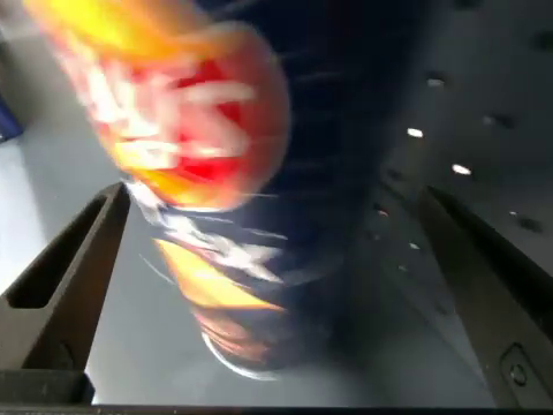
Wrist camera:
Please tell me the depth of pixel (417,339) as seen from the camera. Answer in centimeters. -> 20 cm
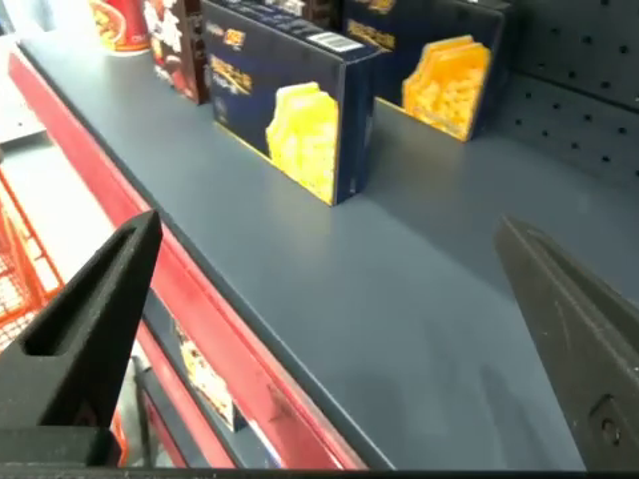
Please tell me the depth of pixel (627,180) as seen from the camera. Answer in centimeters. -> 32 cm
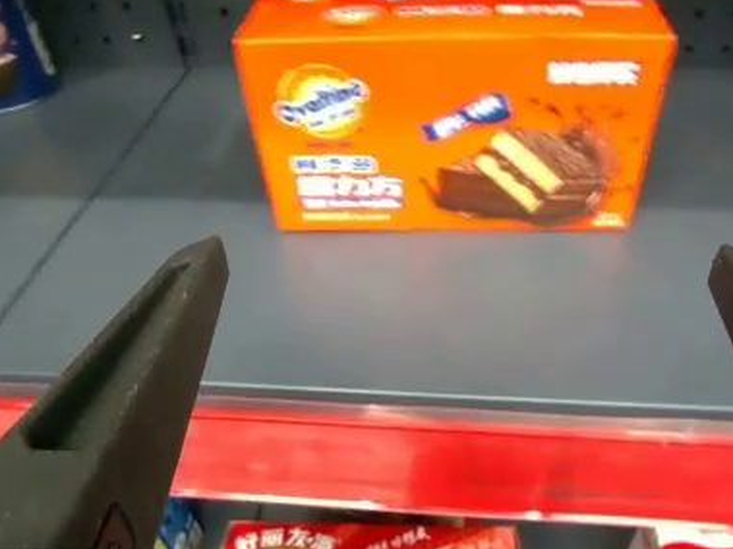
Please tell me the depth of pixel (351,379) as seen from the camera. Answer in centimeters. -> 25 cm
